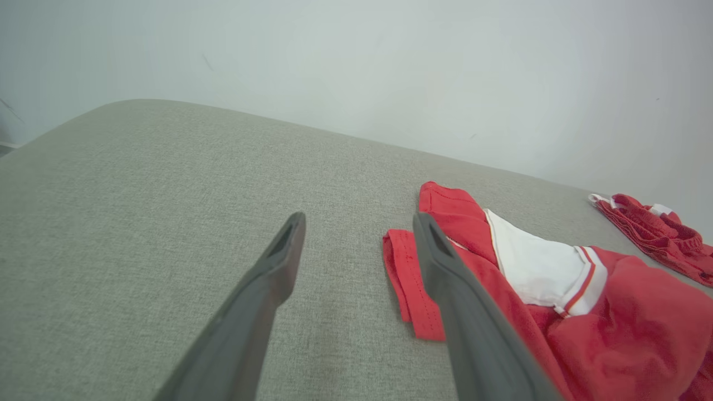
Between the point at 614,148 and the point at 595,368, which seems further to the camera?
the point at 614,148

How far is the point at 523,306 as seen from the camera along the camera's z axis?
0.182 metres

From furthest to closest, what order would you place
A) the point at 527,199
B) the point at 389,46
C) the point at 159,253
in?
1. the point at 389,46
2. the point at 527,199
3. the point at 159,253

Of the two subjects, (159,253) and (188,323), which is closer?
(188,323)

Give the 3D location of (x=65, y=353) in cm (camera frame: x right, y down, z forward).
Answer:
(-14.7, 8.2, 12.9)

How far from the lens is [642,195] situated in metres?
0.705

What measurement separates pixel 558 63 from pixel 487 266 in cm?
52.1

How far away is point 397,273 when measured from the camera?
203 mm

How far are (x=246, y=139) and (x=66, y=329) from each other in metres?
0.232

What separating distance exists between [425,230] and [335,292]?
115 millimetres

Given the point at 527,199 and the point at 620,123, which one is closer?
the point at 527,199

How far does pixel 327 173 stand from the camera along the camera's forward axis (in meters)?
0.297

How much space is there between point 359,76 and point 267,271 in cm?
50.4

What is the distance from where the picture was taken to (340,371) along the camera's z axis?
6.00 inches

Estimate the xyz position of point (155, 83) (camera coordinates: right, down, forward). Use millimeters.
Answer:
(-381, -209, 510)

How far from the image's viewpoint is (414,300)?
0.600 ft

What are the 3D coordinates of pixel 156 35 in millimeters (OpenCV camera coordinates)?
(-349, -277, 466)

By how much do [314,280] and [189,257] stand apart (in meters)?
0.086

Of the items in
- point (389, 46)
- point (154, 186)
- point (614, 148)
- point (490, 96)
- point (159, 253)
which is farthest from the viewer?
point (614, 148)

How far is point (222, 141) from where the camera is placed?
30.8 cm

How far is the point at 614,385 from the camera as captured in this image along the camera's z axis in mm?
138

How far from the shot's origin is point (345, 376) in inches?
5.96

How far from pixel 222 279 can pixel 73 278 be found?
8.6cm
